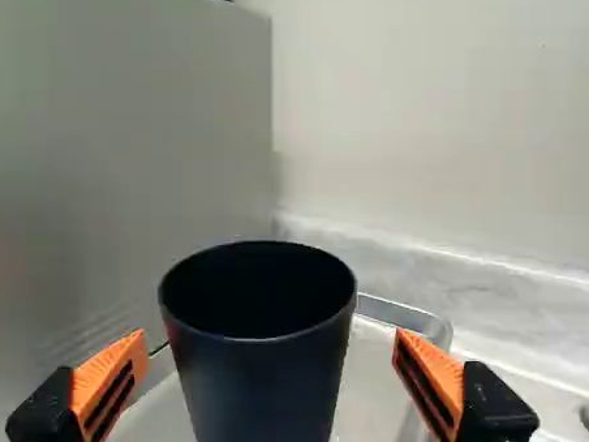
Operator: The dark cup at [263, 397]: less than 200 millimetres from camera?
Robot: yes
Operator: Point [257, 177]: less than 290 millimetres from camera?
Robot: no
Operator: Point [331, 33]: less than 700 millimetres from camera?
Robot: yes
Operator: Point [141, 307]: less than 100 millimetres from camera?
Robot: no
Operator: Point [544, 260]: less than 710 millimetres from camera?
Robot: yes
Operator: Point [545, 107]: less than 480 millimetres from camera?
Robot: yes
